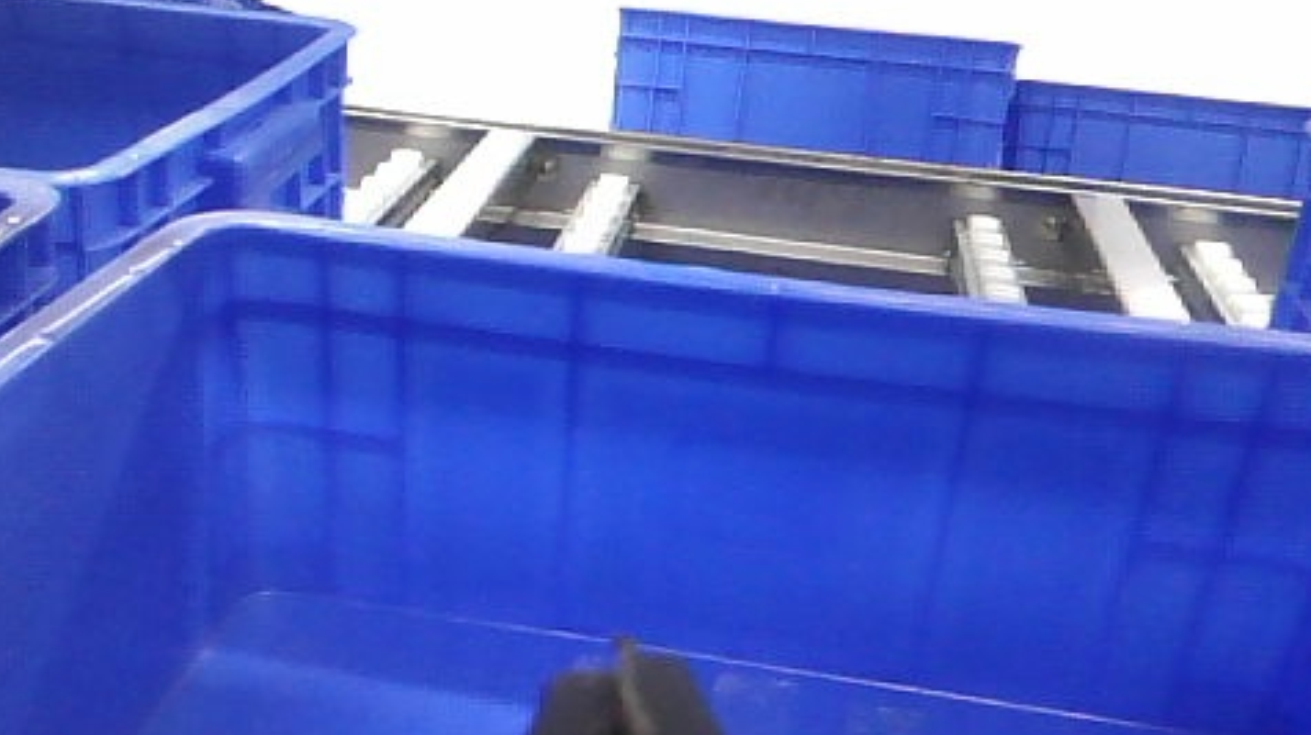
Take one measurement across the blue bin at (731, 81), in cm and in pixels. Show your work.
Physical span ~ 41.2 cm
Edges: (619, 70), (1006, 105)
Apparent span = sqrt((1006 - 619)**2 + (105 - 70)**2) = 389 px
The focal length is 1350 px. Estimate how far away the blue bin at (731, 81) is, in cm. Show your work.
Distance from the camera = focal length * physical span / apparent span = 1350 * 41.2 / 389 = 143.0 cm
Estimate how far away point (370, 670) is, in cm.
51.3
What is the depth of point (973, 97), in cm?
144.3
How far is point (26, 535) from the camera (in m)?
0.390
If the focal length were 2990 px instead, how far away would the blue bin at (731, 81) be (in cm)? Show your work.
Distance from the camera = focal length * physical span / apparent span = 2990 * 41.2 / 389 = 316.7 cm
